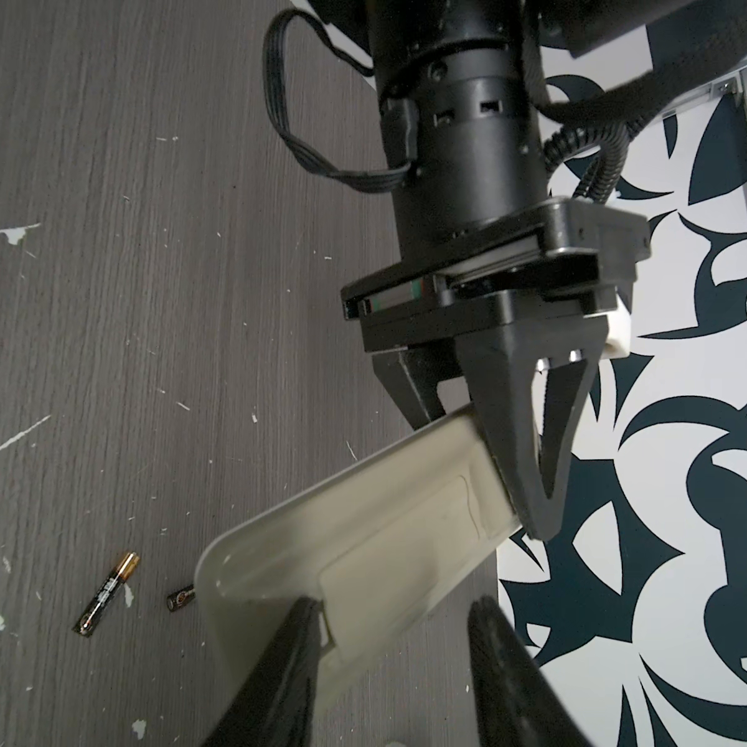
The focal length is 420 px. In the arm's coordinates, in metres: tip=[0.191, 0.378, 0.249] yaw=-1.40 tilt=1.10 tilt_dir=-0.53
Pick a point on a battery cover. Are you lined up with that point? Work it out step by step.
Battery cover: pixel (396, 576)
Where the gripper would land if lowered vertically: (343, 608)
Gap right in the image ≈ 0.016 m
Gap up in the image ≈ 0.005 m
Image right, in the arm's axes = (cos(yaw), sin(yaw)) = (cos(-1.40), sin(-1.40)) = (0.170, -0.985)
Image up, in the arm's axes = (-sin(yaw), cos(yaw)) = (0.985, 0.170)
Move = gap right · image right + gap up · image up = 0.016 · (0.170, -0.985) + 0.005 · (0.985, 0.170) = (0.008, -0.015) m
Goal = tip + move = (0.191, 0.378) + (0.008, -0.015) = (0.199, 0.363) m
Distance to move = √(0.008² + (-0.015)²) = 0.017 m
Lined up (within 0.02 m)? 0.017 < 0.02, so yes
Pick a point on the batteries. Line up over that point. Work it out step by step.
Batteries: pixel (107, 593)
Where the gripper would land if lowered vertically: (343, 608)
Gap right in the image ≈ 0.026 m (as if seen from straight overhead; perspective puts the point's pixel left of the landing spot)
Gap up in the image ≈ -0.021 m (as if seen from straight overhead; perspective puts the point's pixel above the landing spot)
Image right, in the arm's axes = (cos(yaw), sin(yaw)) = (cos(-1.40), sin(-1.40)) = (0.170, -0.985)
Image up, in the arm's axes = (-sin(yaw), cos(yaw)) = (0.985, 0.170)
Move = gap right · image right + gap up · image up = 0.026 · (0.170, -0.985) + (-0.021) · (0.985, 0.170) = (-0.016, -0.029) m
Goal = tip + move = (0.191, 0.378) + (-0.016, -0.029) = (0.175, 0.349) m
Distance to move = √((-0.016)² + (-0.029)²) = 0.033 m
Lined up to begin with (within 0.02 m)? 0.033 ≥ 0.02, so no
